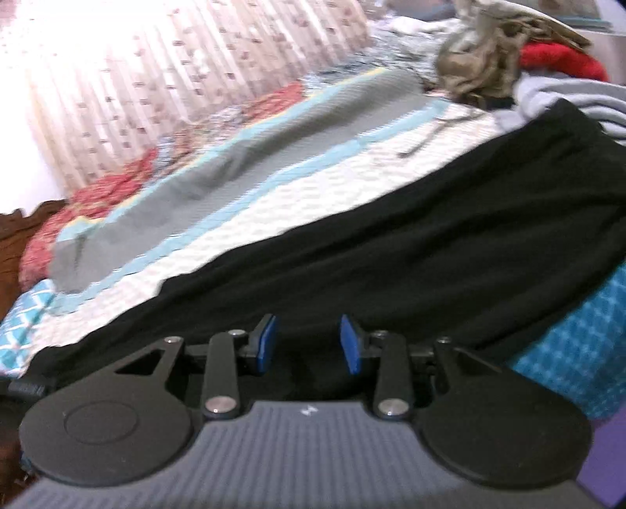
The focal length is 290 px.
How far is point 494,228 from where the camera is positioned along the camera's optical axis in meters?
0.174

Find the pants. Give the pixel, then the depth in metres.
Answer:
[430,243], 0.179 metres

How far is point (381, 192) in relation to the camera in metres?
0.308

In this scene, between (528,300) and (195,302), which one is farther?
(195,302)

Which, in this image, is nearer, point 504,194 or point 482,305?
point 482,305

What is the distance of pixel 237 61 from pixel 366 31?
622mm

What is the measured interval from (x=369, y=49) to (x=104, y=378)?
1.258 meters

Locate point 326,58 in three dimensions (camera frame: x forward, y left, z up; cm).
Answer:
(115.4, -9.4, 91.9)

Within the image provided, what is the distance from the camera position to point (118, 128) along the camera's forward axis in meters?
1.181

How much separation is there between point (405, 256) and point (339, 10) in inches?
55.62

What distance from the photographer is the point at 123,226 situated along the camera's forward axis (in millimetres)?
769

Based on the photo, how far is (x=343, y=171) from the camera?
16.37 inches

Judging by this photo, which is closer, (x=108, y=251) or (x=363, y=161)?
(x=363, y=161)

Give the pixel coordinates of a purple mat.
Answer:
(610, 450)

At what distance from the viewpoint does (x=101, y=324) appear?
0.429 m

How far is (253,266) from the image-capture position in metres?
0.268

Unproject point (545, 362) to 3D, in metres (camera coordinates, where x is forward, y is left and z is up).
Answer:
(0.106, -0.124, -0.056)

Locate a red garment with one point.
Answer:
(560, 59)

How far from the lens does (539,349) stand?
0.371ft

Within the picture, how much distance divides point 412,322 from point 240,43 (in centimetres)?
140.8
